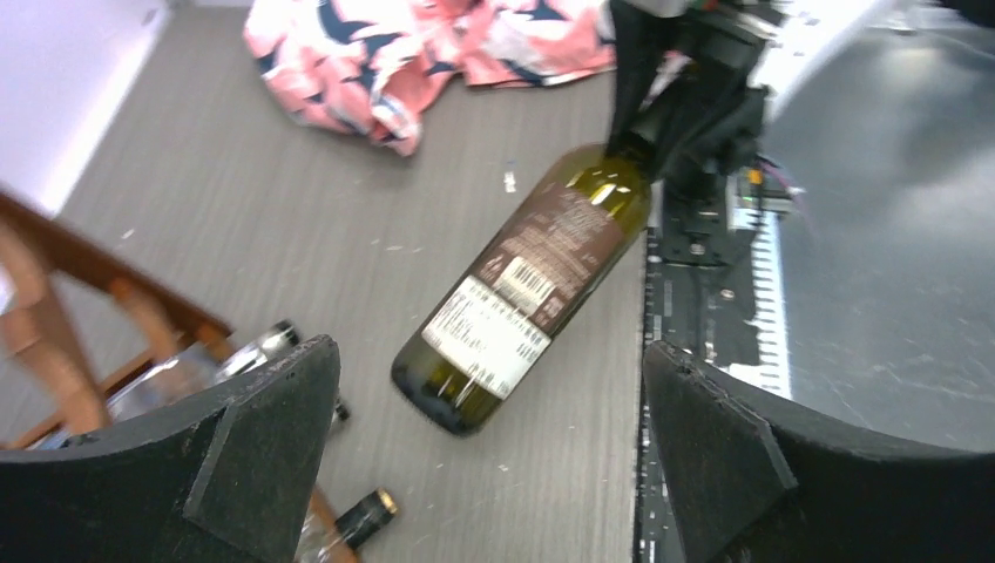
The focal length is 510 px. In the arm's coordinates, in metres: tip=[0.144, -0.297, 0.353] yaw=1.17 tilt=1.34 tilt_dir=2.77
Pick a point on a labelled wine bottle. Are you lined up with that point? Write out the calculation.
Labelled wine bottle: pixel (465, 360)
Spot straight below the gripper: (534, 472)
Offset right in the picture ≈ -0.031 m
Offset up in the picture ≈ 0.042 m
Picture right, in the arm's axes = (cos(yaw), sin(yaw)) = (cos(1.17), sin(1.17)) = (0.390, 0.921)
Picture up, in the arm's axes = (-sin(yaw), cos(yaw)) = (-0.921, 0.390)
Move = offset right × picture right + offset up × picture up = -0.031 × (0.390, 0.921) + 0.042 × (-0.921, 0.390) = (-0.051, -0.012) m
Goal = tip + move = (0.144, -0.297) + (-0.051, -0.012) = (0.093, -0.309) m
Length of the move = √((-0.051)² + (-0.012)²) = 0.052 m
Lined up (within 0.02 m)? 0.052 ≥ 0.02, so no
